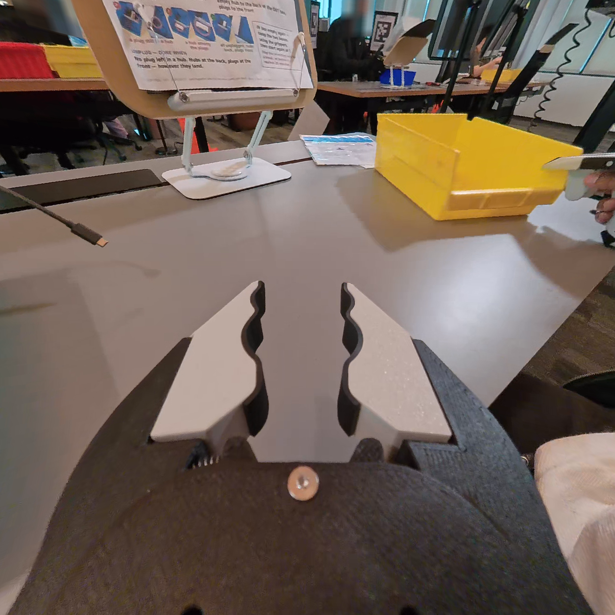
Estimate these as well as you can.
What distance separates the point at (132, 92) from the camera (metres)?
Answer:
0.318 m.
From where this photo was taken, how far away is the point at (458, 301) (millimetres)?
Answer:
287 mm.
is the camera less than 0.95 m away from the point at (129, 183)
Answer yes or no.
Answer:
Yes.
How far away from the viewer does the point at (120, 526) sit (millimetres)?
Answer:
45 mm.
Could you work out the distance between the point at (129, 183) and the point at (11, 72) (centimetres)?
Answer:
132.2 cm.
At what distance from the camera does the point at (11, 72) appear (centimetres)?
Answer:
108.3 cm.
